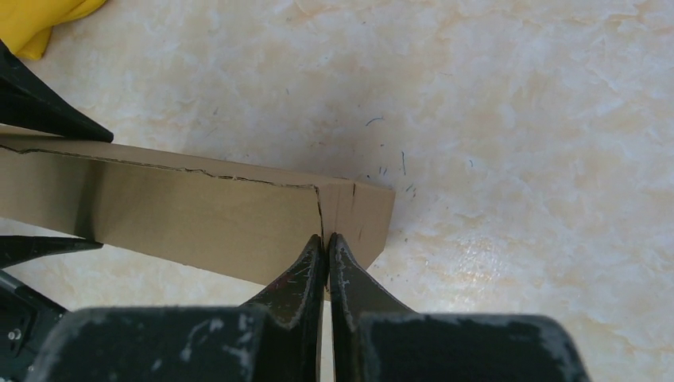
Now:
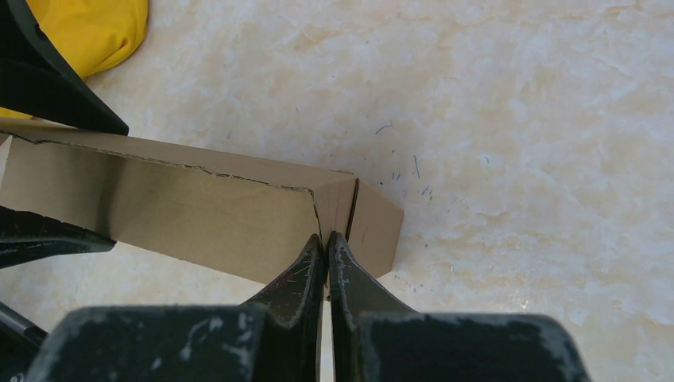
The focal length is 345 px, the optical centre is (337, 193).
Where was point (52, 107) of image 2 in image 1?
[37, 119]
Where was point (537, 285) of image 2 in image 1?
[500, 283]
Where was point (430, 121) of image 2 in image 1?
[421, 117]
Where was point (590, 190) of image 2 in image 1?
[560, 201]
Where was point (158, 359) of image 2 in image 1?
on the gripper
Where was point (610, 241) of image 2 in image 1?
[569, 249]
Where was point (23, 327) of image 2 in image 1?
[14, 286]
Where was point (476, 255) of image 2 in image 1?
[450, 252]
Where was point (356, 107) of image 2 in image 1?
[348, 95]
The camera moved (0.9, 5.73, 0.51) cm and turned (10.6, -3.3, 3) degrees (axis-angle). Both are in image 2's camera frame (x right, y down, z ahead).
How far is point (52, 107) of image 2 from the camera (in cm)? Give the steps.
In image 1: (37, 119)
Lens distortion: small
Without the rotation = (37, 119) rotated by (-10.6, 3.3, -3) degrees = (73, 200)
Shift in y = 200 − 107 = 93 px
Pixels from centre = 200 − 193 = 7 px
Depth = (focal length × move down − pixels from centre × move ahead) / shift = (345 × 5.73 − 7 × 0.51) / 93 = (1976.85 − 3.57) / 93 = 1973.28 / 93 = 21.2 cm
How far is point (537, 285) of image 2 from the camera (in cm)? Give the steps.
In image 1: (500, 283)
Lens distortion: small
Without the rotation = (500, 283) rotated by (-10.6, 3.3, -3) degrees = (544, 349)
Shift in y = 349 − 285 = 64 px
Pixels from centre = 349 − 193 = 156 px
Depth = (focal length × move down − pixels from centre × move ahead) / shift = (345 × 5.73 − 156 × 0.51) / 64 = (1976.85 − 79.56) / 64 = 1897.29 / 64 = 29.6 cm
